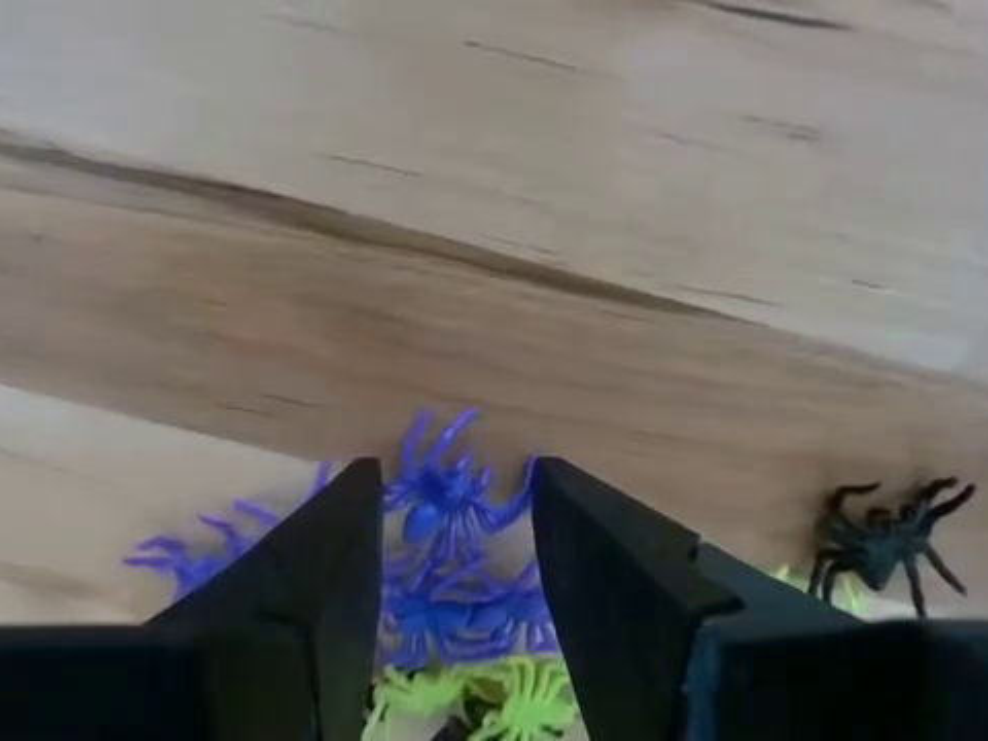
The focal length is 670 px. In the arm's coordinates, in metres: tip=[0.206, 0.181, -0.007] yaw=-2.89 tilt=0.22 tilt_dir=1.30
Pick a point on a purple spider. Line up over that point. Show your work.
Purple spider: at (439, 486)
Spot straight below the gripper: (469, 474)
Gap right in the picture ≈ -0.005 m
Gap up in the picture ≈ -0.003 m
Picture right, in the arm's axes = (cos(yaw), sin(yaw)) = (cos(-2.89), sin(-2.89)) = (-0.969, -0.249)
Picture up, in the arm's axes = (-sin(yaw), cos(yaw)) = (0.249, -0.969)
Move = gap right * picture right + gap up * picture up = -0.005 * (-0.969, -0.249) + (-0.003) * (0.249, -0.969) = (0.004, 0.004) m
Target = tip + move = (0.206, 0.181) + (0.004, 0.004) = (0.210, 0.185) m
Distance to move = sqrt(0.004^2 + 0.004^2) = 0.006 m
Lined up before moving (within 0.02 m)? 0.006 < 0.02, so yes
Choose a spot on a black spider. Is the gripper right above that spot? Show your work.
Black spider: at (873, 544)
Spot straight below the gripper: (469, 474)
Gap right in the picture ≈ 0.068 m
Gap up in the picture ≈ -0.009 m
Picture right, in the arm's axes = (cos(yaw), sin(yaw)) = (cos(-2.89), sin(-2.89)) = (-0.969, -0.249)
Picture up, in the arm's axes = (-sin(yaw), cos(yaw)) = (0.249, -0.969)
Move = gap right * picture right + gap up * picture up = 0.068 * (-0.969, -0.249) + (-0.009) * (0.249, -0.969) = (-0.068, -0.008) m
Target = tip + move = (0.206, 0.181) + (-0.068, -0.008) = (0.138, 0.173) m
Distance to move = sqrt((-0.068)^2 + (-0.008)^2) = 0.068 m
Lined up (within 0.02 m)? 0.068 >= 0.02, so no
